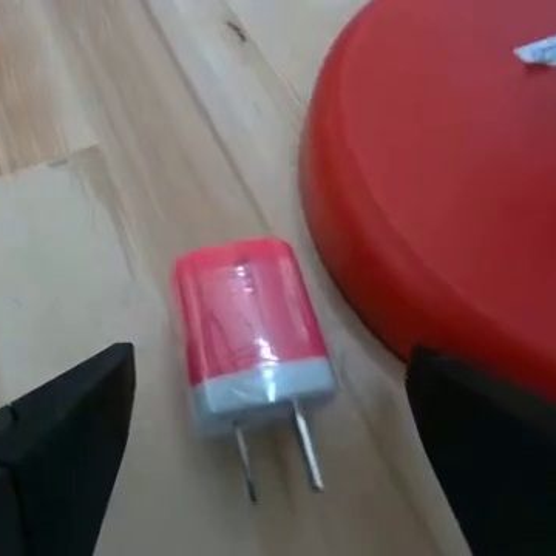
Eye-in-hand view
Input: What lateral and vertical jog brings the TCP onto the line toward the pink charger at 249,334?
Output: 0.006 meters to the left and 0.013 meters up in the gripper frame.
